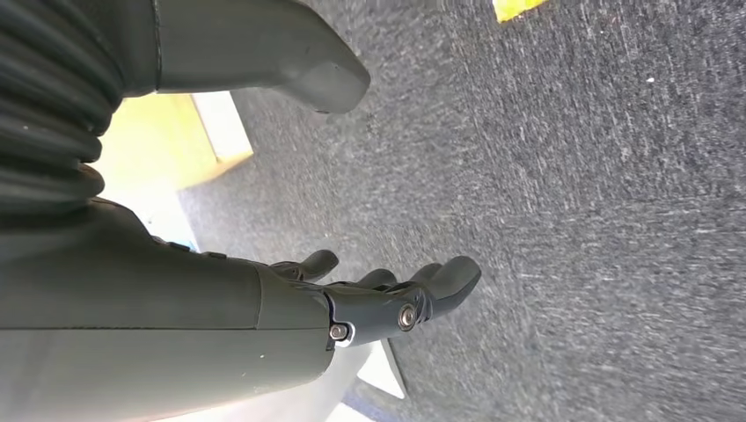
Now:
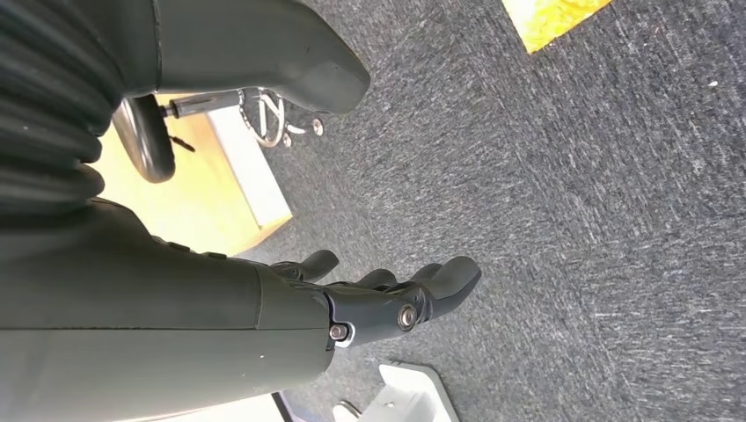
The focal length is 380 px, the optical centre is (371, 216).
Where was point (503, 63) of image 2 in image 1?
[473, 28]
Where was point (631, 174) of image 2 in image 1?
[570, 153]
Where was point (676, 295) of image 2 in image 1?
[588, 264]
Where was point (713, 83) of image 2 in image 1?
[651, 79]
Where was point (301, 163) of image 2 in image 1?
[265, 97]
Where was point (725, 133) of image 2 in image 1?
[651, 127]
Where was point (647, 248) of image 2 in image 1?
[573, 221]
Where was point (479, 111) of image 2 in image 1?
[445, 72]
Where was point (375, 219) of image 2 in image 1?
[335, 165]
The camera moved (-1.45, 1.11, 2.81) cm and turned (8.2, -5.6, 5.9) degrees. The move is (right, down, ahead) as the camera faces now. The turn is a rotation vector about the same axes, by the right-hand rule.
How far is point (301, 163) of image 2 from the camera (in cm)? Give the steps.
Match in image 1: (265, 97)
Lens distortion: small
Corrected for the turn = (265, 97) rotated by (-8.2, 5.6, -5.9) degrees = (298, 165)
Shift in x = 298 − 301 = -3 px, too small to triangulate
Estimated depth ≈ 132.0 cm
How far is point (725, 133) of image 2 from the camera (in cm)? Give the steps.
Match in image 1: (651, 127)
Lens distortion: small
Corrected for the turn = (651, 127) rotated by (-8.2, 5.6, -5.9) degrees = (694, 147)
Shift in x = 694 − 725 = -31 px
Pixels from centre = 694 − 371 = 323 px
Depth = (focal length × move right − pixels from centre × move ahead) ÷ shift = (380 × (-1.45) − 323 × 2.81) ÷ (-31) = (-551 − 907.63) ÷ (-31) = -1458.63 ÷ (-31) = 47.1 cm
